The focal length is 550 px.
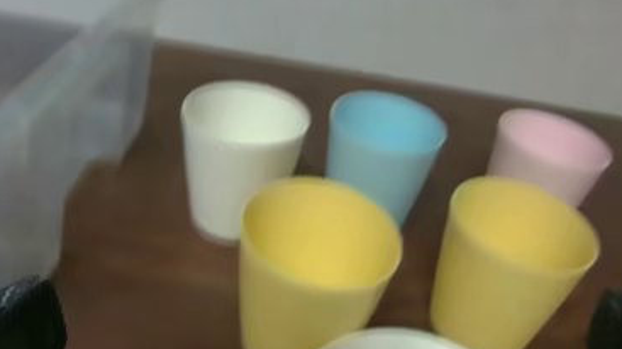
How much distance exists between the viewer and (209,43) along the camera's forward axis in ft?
1.961

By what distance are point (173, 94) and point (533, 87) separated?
40.0 centimetres

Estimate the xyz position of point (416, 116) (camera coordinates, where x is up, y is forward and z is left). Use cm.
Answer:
(4.1, 38.0, -7.3)

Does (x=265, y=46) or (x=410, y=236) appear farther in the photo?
(x=265, y=46)

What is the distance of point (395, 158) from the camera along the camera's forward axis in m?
0.328

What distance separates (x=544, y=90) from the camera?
623 millimetres

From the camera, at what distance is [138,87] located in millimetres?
399

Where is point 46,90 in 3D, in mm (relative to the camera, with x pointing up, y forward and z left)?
(34, 219, 106)

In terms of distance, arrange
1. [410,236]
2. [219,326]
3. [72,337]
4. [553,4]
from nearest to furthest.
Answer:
[72,337] → [219,326] → [410,236] → [553,4]

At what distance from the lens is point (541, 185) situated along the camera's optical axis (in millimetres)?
375

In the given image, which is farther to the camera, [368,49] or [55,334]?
[368,49]

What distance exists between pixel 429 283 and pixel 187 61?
349 mm

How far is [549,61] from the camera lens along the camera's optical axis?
0.603m

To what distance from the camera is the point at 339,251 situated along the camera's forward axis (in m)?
0.301

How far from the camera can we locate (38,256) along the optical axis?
0.284 meters

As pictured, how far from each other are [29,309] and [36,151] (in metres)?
0.152

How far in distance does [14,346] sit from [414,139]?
32.0 cm

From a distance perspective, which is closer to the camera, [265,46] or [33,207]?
[33,207]

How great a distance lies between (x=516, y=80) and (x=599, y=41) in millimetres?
96

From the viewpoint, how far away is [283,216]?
28.8 cm

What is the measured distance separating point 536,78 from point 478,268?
16.21 inches

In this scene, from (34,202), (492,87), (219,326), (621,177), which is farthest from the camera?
(492,87)

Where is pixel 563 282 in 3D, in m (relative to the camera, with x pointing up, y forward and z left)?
(-0.050, 0.261, -0.119)
